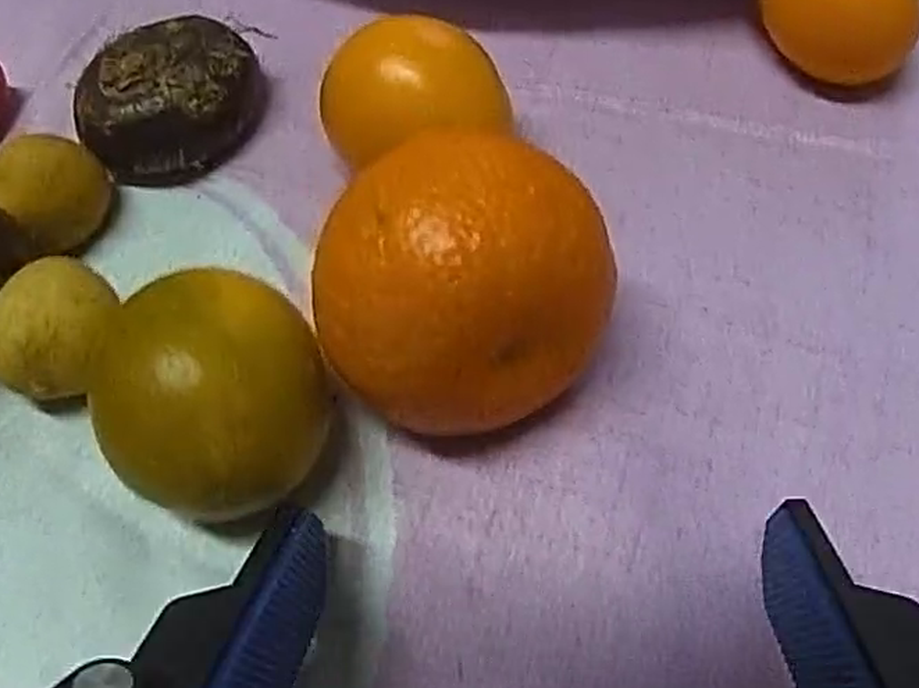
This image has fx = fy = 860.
> If the small yellow fruit seen at [43, 325] were pushed straight away from the orange fruit seen at [460, 263], which way would it move from the camera's view, left or right?
left
> If the arm carries something sideways from the orange fruit seen at [460, 263] to the small yellow fruit seen at [43, 325], which direction does it move across the picture, left or right?
left
